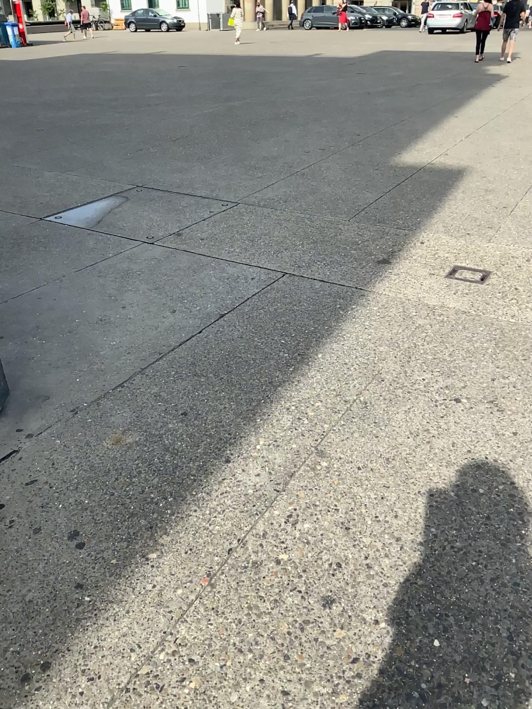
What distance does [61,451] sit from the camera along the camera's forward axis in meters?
2.30

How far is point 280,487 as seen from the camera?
2.12 metres

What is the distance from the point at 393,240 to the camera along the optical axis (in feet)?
14.4

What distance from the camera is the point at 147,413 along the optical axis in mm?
2521

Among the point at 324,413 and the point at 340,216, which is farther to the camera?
the point at 340,216

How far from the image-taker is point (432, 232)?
14.9ft

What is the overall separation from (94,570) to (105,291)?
215 cm

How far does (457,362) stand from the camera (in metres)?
2.85

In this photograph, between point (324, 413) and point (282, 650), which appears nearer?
point (282, 650)

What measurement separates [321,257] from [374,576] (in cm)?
270

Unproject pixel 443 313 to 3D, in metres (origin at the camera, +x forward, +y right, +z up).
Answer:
(3.35, 1.01, 0.19)

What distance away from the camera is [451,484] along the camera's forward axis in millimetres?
2109

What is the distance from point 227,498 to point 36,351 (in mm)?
1484

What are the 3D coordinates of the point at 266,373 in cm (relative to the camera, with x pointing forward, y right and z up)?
(278, 1, -13)

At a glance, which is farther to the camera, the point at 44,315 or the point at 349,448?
the point at 44,315

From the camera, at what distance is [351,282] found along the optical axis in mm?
3746

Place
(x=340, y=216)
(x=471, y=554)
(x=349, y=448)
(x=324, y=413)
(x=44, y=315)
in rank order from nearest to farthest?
(x=471, y=554) < (x=349, y=448) < (x=324, y=413) < (x=44, y=315) < (x=340, y=216)

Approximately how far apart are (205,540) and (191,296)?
192cm

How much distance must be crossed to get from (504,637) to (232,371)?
1.60 meters

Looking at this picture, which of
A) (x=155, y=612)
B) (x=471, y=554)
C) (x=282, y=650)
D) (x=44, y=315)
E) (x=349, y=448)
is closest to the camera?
(x=282, y=650)

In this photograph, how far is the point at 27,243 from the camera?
439 cm

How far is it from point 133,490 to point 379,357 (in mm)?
1383

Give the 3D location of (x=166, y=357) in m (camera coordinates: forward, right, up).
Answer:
(2.93, -0.49, -0.05)
